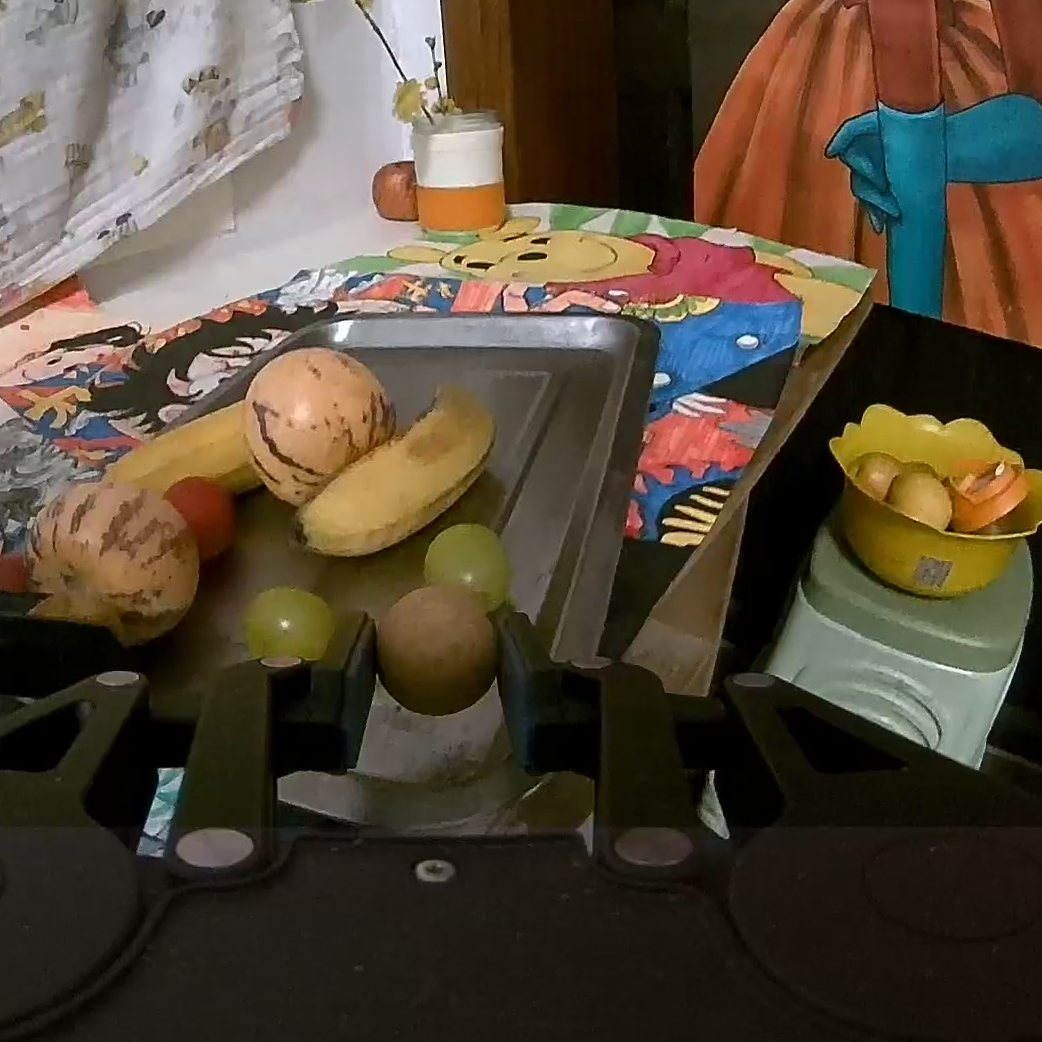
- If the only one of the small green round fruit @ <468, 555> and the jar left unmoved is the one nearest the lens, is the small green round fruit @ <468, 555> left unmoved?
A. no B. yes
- B.
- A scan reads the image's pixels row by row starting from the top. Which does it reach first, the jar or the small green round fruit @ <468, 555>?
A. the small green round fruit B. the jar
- B.
